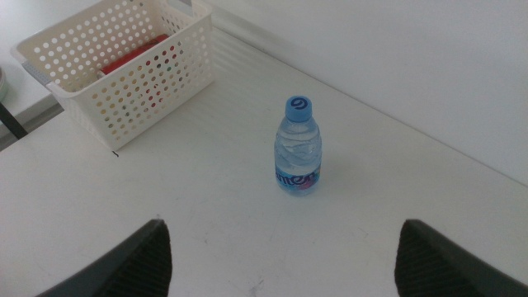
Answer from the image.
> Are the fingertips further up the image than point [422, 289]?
Yes.
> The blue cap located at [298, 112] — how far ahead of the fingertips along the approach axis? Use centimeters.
About 31.4 cm.
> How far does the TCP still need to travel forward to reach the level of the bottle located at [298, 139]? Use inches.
About 13.1 in, forward only.
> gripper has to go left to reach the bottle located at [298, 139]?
no
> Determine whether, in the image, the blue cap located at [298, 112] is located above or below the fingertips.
The blue cap located at [298, 112] appears above the fingertips in the image.
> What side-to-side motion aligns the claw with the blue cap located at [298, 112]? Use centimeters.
About 3.2 cm to the right, I think.
